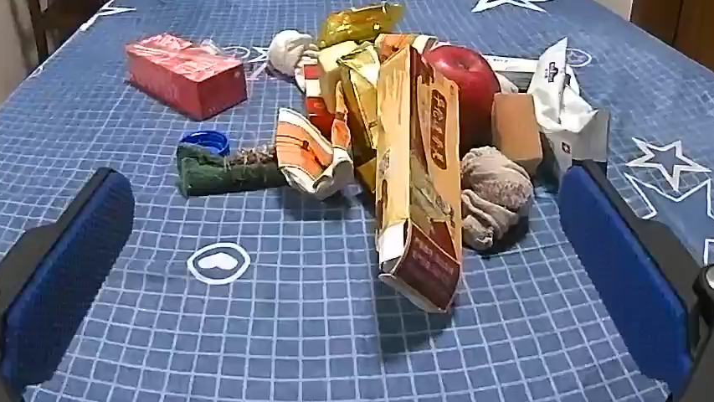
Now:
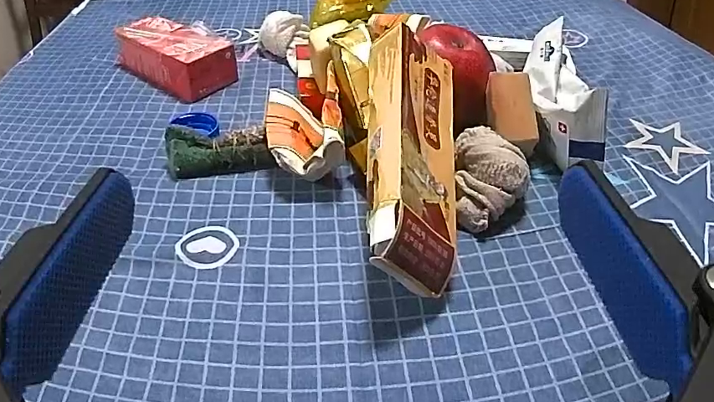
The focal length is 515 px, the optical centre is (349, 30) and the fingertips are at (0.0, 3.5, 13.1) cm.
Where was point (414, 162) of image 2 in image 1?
[421, 182]
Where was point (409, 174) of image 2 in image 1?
[417, 194]
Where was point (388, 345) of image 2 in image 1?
[396, 359]
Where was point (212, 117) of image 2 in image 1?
[222, 135]
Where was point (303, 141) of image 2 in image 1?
[312, 161]
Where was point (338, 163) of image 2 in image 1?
[347, 182]
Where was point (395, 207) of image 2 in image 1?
[404, 226]
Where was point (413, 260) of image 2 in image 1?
[421, 277]
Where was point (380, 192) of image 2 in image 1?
[389, 211]
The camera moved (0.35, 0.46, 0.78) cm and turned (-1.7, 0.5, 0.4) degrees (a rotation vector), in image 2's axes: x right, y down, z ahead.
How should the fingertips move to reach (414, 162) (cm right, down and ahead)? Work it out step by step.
In image 1: (421, 182)
Lens distortion: small
Without the rotation = (421, 182) rotated by (1.7, -0.5, -0.4) degrees = (417, 165)
Disparity in x = 417 − 414 = 3 px, too small to triangulate
Depth ≈ 24.2 cm
Right of the camera ≈ 3.2 cm
Down from the camera ≈ 6.4 cm
From the fingertips = (right, down, depth) − fingertips = (3.2, 6.4, 24.2) − (0.0, 3.5, 13.1) = (3.2, 2.9, 11.1) cm
Between the fingers? no
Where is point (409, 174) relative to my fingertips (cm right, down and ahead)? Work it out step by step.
In image 1: (417, 194)
Lens distortion: small
Without the rotation = (417, 194) rotated by (1.7, -0.5, -0.4) degrees = (413, 177)
Disparity in x = 413 − 409 = 4 px, too small to triangulate
Depth ≈ 23.2 cm
Right of the camera ≈ 2.8 cm
Down from the camera ≈ 6.7 cm
From the fingertips = (right, down, depth) − fingertips = (2.8, 6.7, 23.2) − (0.0, 3.5, 13.1) = (2.8, 3.2, 10.1) cm
Between the fingers? no
